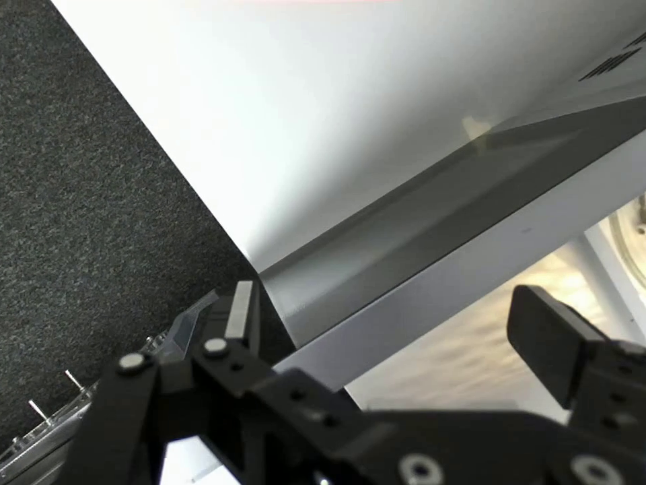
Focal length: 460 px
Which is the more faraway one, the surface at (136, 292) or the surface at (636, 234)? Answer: the surface at (136, 292)
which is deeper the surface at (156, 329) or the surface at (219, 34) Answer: the surface at (156, 329)
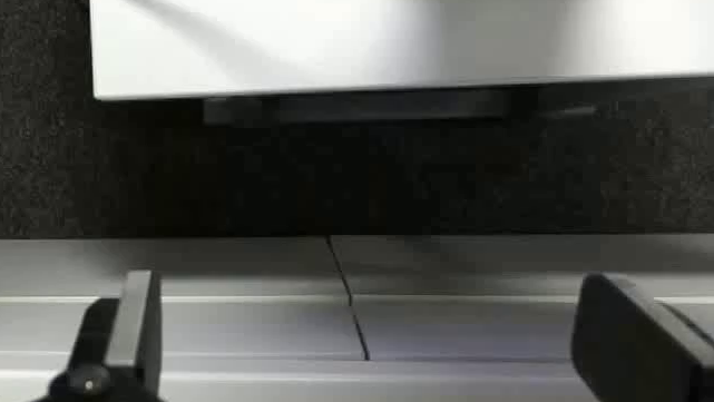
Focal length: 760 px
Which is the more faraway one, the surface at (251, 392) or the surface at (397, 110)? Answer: the surface at (397, 110)
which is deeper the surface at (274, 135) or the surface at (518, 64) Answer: the surface at (274, 135)
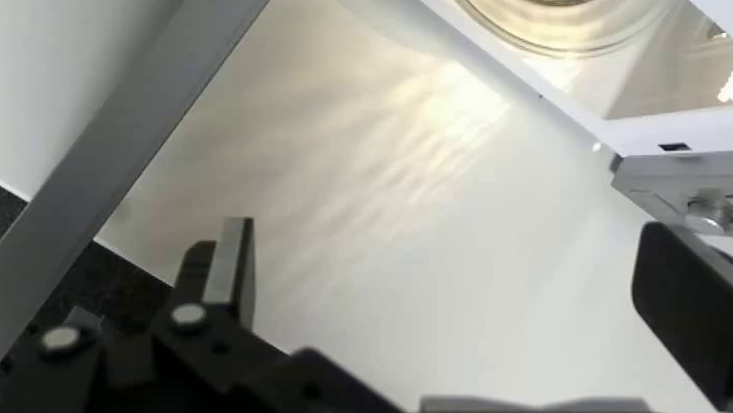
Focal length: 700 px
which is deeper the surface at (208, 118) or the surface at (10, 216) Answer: the surface at (10, 216)
